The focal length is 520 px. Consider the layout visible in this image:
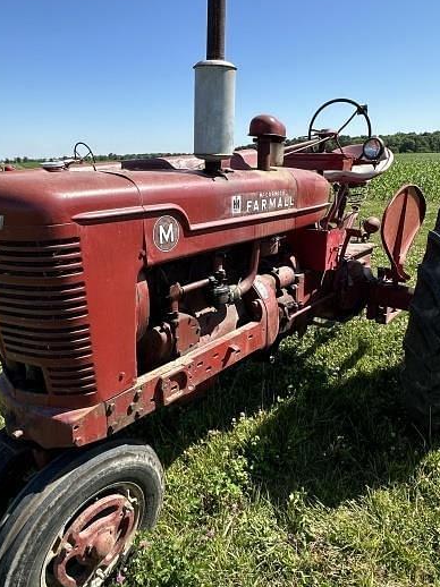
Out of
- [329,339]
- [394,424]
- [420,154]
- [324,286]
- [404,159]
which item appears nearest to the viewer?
[394,424]

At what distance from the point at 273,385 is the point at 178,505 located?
126cm

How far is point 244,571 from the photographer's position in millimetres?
2134

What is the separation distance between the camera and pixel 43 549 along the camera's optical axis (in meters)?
1.76

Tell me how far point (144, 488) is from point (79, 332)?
781 mm

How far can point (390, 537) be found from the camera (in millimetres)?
2277

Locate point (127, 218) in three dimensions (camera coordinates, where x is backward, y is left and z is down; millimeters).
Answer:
(-1848, 330, -270)

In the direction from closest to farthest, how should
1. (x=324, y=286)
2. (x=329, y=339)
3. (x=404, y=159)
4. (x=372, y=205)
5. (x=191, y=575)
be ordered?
(x=191, y=575) → (x=324, y=286) → (x=329, y=339) → (x=372, y=205) → (x=404, y=159)

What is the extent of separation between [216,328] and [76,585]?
124cm

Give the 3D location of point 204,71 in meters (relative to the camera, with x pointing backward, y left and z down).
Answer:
(-2.07, 0.06, -0.89)

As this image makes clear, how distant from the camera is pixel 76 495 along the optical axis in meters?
1.83

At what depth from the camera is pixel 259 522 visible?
2366 mm

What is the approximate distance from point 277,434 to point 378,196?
14.1 m

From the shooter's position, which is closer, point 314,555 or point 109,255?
point 109,255

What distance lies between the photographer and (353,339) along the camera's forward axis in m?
4.23

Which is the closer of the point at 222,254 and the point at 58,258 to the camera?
the point at 58,258

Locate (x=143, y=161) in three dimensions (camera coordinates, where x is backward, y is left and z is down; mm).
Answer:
(-2727, 403, -696)

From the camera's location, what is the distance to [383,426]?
2.98 metres

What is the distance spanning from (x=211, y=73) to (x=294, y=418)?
6.59ft

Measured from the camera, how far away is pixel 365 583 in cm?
207

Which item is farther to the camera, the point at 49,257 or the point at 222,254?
the point at 222,254

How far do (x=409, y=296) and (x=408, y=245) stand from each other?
0.40 metres

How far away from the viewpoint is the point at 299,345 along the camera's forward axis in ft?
13.7
